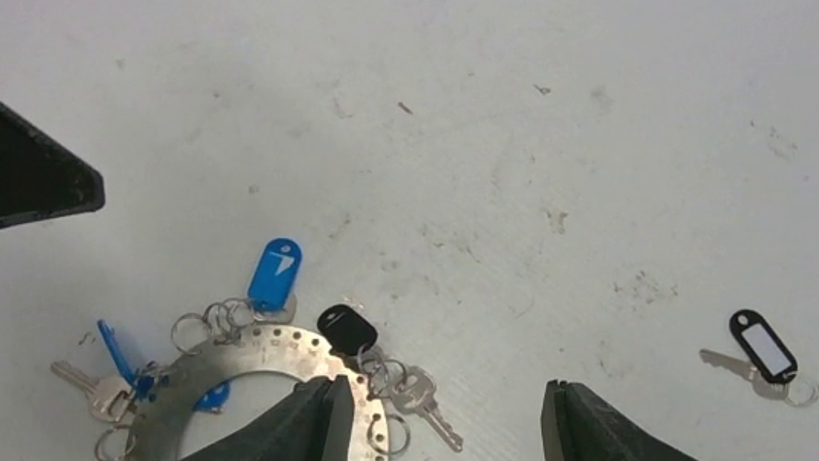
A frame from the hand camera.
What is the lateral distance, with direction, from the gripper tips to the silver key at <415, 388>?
0.8 inches left
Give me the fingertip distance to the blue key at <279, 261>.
10.5 inches
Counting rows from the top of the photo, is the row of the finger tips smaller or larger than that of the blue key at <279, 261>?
larger
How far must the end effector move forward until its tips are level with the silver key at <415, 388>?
4.8 inches
